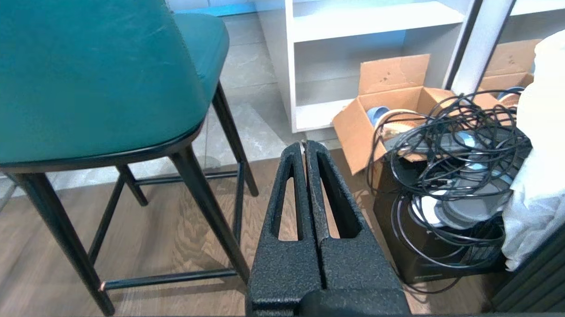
Q: Answer this for the image: the teal stool seen at (87,73) closer to the camera than the spot at (165,266)?
1) Yes
2) No
A: 1
Q: Answer this for the image: the spot at (268,147) closer to the camera than the spot at (81,103)?
1) Yes
2) No
A: 2
Q: Answer this for the image: the spot at (201,297) closer to the camera than the spot at (192,100)?
1) No
2) Yes
A: 1
Q: Answer this for the image: the spot at (128,282) closer to the camera than the spot at (114,107)?
1) No
2) Yes
A: 1
